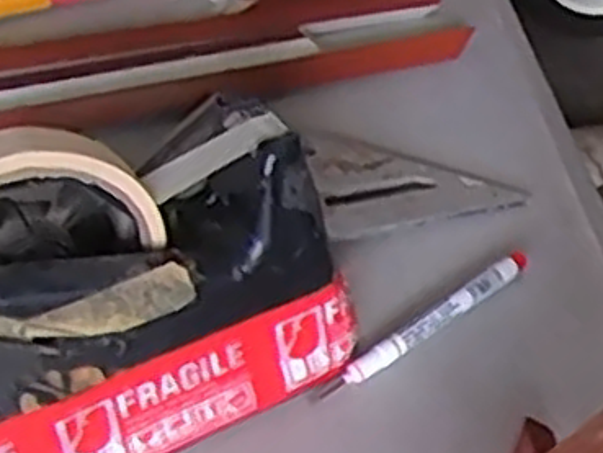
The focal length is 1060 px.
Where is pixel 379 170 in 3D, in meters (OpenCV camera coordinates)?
(0.041, -0.029, 0.558)

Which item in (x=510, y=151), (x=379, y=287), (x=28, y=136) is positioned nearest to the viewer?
(x=28, y=136)

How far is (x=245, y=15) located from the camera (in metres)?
0.68

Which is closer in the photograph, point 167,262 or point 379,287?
point 167,262

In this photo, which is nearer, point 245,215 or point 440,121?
point 245,215

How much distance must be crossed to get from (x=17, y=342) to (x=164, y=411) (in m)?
0.07

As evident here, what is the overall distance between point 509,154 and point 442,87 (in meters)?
0.08

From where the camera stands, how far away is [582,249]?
20.20 inches

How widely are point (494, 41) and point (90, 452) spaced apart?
0.39 metres

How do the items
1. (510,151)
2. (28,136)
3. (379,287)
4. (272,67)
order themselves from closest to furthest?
(28,136)
(379,287)
(510,151)
(272,67)

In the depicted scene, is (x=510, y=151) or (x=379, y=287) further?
(x=510, y=151)

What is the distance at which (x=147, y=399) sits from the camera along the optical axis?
1.328 feet

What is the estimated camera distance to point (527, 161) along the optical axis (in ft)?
1.88

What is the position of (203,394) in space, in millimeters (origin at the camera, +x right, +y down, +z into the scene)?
(-37, 65, 417)

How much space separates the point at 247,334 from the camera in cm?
41.6

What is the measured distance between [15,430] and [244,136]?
0.432 feet

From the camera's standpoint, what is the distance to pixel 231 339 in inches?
16.23

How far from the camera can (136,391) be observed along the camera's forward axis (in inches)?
15.80

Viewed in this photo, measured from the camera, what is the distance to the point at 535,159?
572 millimetres

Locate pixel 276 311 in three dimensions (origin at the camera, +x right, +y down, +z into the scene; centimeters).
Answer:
(-0.9, 3.3, 41.9)

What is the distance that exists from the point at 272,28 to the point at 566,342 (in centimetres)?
29.6

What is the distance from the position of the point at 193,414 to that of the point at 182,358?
0.03 meters

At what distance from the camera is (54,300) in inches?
14.53
